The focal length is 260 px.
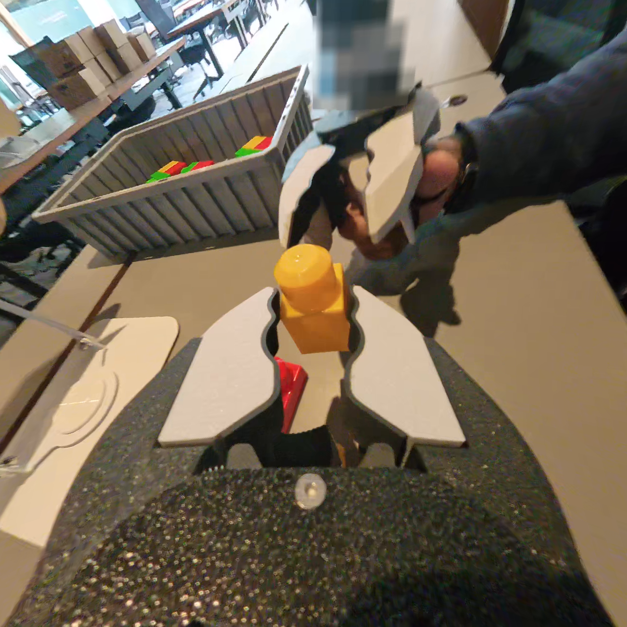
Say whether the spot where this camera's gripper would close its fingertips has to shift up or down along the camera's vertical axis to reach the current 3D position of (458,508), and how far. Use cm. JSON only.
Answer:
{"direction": "down", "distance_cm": 4.2}

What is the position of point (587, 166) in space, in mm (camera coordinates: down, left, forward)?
(-127, -236, 226)

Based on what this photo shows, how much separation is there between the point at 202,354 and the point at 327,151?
156 mm

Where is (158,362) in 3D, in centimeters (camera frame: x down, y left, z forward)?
(5.5, 17.6, 29.8)

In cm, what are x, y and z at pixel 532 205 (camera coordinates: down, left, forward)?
(-10.5, -21.3, 25.6)

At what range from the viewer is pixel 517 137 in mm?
215

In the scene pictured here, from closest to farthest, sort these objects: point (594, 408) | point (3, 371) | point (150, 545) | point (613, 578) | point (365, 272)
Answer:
point (150, 545), point (613, 578), point (594, 408), point (365, 272), point (3, 371)

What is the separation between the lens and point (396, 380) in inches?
3.19

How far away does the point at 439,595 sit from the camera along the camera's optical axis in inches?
1.49

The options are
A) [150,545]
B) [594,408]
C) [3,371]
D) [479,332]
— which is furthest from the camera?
[3,371]

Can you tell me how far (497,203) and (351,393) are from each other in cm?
30.2

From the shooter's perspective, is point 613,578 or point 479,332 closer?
point 613,578

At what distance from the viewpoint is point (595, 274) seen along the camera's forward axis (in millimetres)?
211

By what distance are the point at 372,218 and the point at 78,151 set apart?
85.96 inches

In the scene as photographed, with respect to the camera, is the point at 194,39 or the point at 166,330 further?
the point at 194,39

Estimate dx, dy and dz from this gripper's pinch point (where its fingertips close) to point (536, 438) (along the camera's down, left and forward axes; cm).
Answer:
(8.7, -14.4, 1.5)

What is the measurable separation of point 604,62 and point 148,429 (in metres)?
0.379

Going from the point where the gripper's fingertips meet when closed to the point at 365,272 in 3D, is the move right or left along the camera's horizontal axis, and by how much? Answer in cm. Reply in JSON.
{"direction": "right", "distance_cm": 5.7}

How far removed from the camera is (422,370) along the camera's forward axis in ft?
0.280

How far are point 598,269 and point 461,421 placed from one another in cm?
24.8

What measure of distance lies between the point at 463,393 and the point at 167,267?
0.434 m

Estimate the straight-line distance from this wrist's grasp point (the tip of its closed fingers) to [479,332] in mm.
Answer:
151

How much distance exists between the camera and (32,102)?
267.6 cm

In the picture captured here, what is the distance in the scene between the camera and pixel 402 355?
0.091 meters

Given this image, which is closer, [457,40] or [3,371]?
[3,371]

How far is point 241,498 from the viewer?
0.158 ft

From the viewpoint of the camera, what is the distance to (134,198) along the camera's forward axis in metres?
0.347
